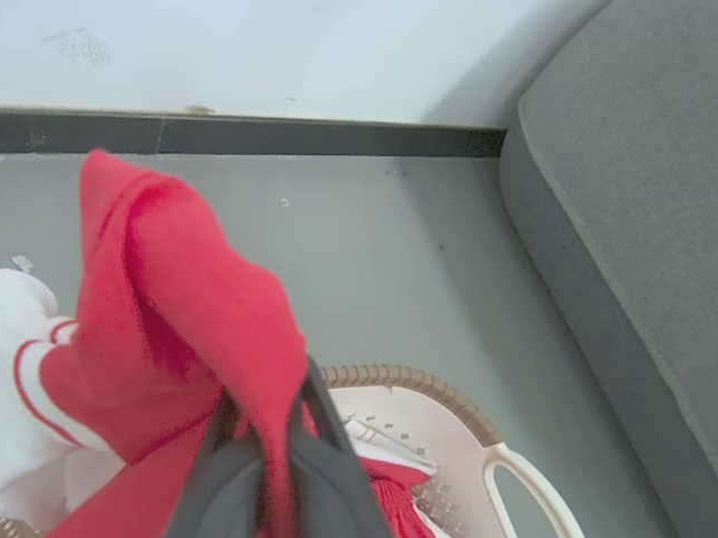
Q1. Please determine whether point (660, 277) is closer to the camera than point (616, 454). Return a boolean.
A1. True

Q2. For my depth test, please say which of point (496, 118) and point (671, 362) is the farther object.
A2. Point (496, 118) is the more distant one.

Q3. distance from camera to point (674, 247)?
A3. It's about 468 mm away.

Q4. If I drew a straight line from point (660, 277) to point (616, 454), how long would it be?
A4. About 202 mm apart.

